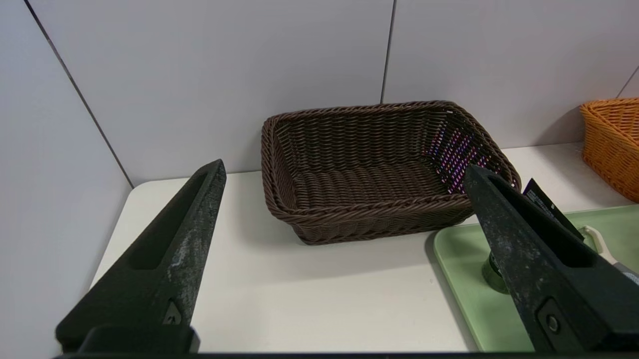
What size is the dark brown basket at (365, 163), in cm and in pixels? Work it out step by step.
True span: about 29.6 cm
Edges: (263, 182), (506, 158)
Apparent span = sqrt((506 - 263)^2 + (182 - 158)^2) = 244 px
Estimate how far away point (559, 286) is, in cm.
7.2
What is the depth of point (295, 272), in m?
0.397
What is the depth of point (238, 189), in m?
0.507
